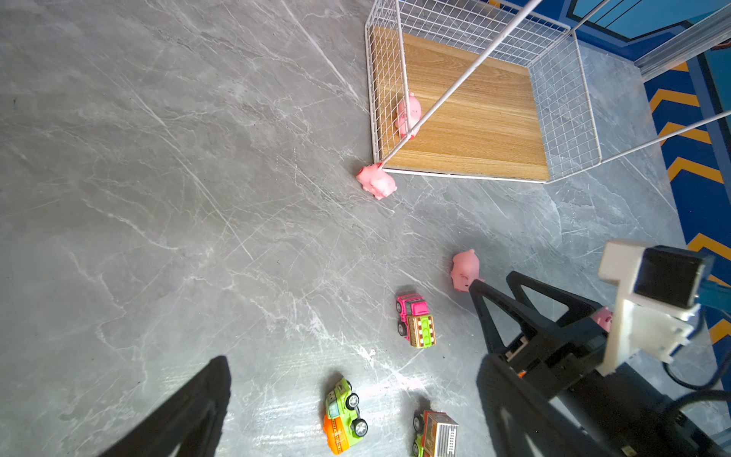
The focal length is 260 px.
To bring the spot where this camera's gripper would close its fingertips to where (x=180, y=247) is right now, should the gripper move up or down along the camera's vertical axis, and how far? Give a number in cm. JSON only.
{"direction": "up", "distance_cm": 3.0}

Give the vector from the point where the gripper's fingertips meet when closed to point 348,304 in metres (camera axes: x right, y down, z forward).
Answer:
(-0.008, 0.031, 0.187)

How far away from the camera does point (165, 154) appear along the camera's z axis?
0.819 feet

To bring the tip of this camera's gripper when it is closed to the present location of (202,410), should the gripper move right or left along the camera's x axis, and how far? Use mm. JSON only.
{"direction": "left", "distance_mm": 45}

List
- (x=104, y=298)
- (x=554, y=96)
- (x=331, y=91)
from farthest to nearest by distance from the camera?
(x=554, y=96) > (x=331, y=91) > (x=104, y=298)

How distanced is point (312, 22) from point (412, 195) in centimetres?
24.4

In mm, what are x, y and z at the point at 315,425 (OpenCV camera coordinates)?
(-40, 183, 249)

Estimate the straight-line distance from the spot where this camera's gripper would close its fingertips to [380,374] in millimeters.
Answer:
212

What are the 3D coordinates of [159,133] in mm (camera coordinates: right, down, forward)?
(-193, -83, 251)

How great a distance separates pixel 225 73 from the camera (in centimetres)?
28.3

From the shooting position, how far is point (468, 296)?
1.091ft

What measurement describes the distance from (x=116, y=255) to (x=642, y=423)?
417 millimetres

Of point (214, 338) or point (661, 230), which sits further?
point (661, 230)

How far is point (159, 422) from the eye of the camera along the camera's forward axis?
0.211 ft

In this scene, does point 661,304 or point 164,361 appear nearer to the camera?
point 661,304

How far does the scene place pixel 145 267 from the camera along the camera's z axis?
0.229 meters

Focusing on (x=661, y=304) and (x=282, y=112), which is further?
(x=282, y=112)

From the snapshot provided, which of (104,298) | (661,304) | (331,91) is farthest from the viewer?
(331,91)

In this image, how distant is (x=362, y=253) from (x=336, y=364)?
11.2 centimetres

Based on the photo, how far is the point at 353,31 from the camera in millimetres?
349

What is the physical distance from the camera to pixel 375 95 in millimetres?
332

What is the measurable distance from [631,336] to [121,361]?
1.284 ft

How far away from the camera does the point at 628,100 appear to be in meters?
0.558

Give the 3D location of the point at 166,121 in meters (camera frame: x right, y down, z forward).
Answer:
(-0.188, -0.095, 0.255)

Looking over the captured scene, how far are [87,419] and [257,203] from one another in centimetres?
20.6

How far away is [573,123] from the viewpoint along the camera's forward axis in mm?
476

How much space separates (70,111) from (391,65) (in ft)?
1.091
